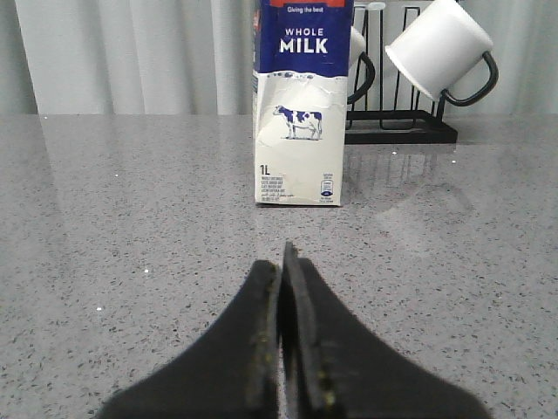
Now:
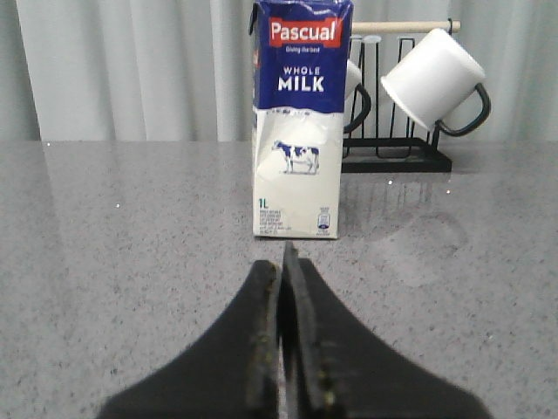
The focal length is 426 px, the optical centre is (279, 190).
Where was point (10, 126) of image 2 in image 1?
[6, 99]
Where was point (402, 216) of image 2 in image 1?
[407, 184]
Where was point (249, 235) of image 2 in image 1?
[251, 203]
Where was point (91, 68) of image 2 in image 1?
[88, 39]
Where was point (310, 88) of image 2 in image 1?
[313, 50]
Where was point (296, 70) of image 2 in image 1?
[299, 31]
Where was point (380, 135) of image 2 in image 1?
[384, 108]
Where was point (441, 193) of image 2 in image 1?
[446, 163]
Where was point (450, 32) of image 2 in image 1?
[456, 0]
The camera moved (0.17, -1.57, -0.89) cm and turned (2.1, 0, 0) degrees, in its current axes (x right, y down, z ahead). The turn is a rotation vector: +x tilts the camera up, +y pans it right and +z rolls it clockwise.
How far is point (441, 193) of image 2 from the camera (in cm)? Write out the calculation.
Match in image 1: (446, 163)
Lens distortion: small
With the camera's turn undone = (446, 163) rotated by (-2.1, 0, 0) degrees = (446, 179)
Parallax in y = 179 − 193 = -14 px
Pixels from centre = 179 − 190 = -11 px
Depth = (focal length × move down − pixels from centre × move ahead) ÷ parallax = (426 × (-1.57) − (-11) × (-0.89)) ÷ (-14) = (-668.82 − 9.79) ÷ (-14) = -678.61 ÷ (-14) = 48.5 cm
